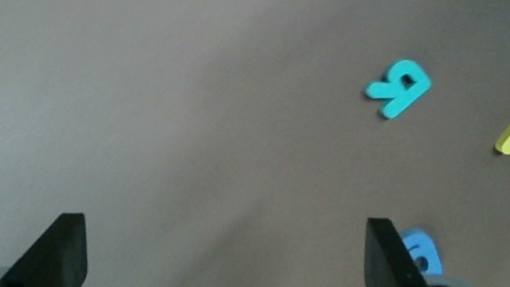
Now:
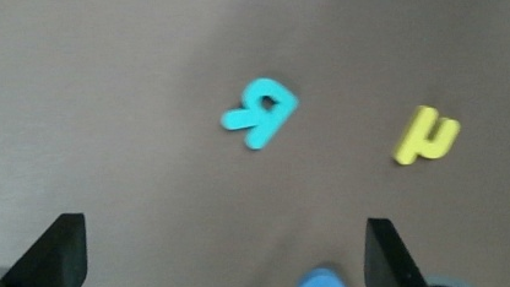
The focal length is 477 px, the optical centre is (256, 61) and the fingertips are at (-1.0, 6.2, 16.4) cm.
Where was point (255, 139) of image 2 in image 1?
[391, 109]
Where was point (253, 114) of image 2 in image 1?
[393, 88]
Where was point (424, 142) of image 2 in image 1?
out of view
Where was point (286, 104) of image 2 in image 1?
[421, 84]
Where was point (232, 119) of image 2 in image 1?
[375, 90]
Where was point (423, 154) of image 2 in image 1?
out of view
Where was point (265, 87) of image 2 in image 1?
[407, 67]
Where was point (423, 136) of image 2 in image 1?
out of view
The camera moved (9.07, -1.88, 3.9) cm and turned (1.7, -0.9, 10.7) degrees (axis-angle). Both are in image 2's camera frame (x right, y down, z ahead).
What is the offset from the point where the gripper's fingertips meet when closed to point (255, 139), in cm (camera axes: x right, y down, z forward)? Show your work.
Match in image 1: (391, 109)
Lens distortion: small
Corrected for the turn = (391, 109) rotated by (-1.7, 0.9, -10.7) degrees = (407, 97)
Disparity in x = 407 − 255 = 152 px
Pixels from centre = 407 − 256 = 151 px
Depth = (focal length × move right − pixels from centre × move ahead) / disparity = (477 × 9.07 − 151 × 3.9) / 152 = (4326.39 − 588.9) / 152 = 3737.49 / 152 = 24.6 cm
Right of the camera = (x − centre x) × depth / focal length = (255 − 256) × 24.6 / 477 = -0.1 cm
Down from the camera = (y − centre y) × depth / focal length = (139 − 61) × 24.6 / 477 = 4.0 cm
From the fingertips = (right, down, depth) − fingertips = (-0.1, 4.0, 24.6) − (-1.0, 6.2, 16.4) = (0.9, -2.2, 8.2) cm
Between the fingers? no
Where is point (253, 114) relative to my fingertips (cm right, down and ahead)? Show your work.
Match in image 1: (393, 88)
Lens distortion: small
Corrected for the turn = (393, 88) rotated by (-1.7, 0.9, -10.7) degrees = (405, 76)
Disparity in x = 405 − 253 = 152 px
Pixels from centre = 405 − 256 = 149 px
Depth = (focal length × move right − pixels from centre × move ahead) / disparity = (477 × 9.07 − 149 × 3.9) / 152 = (4326.39 − 581.1) / 152 = 3745.29 / 152 = 24.6 cm
Right of the camera = (x − centre x) × depth / focal length = (253 − 256) × 24.6 / 477 = -0.2 cm
Down from the camera = (y − centre y) × depth / focal length = (114 − 61) × 24.6 / 477 = 2.7 cm
From the fingertips = (right, down, depth) − fingertips = (-0.2, 2.7, 24.6) − (-1.0, 6.2, 16.4) = (0.8, -3.5, 8.2) cm
Between the fingers? no
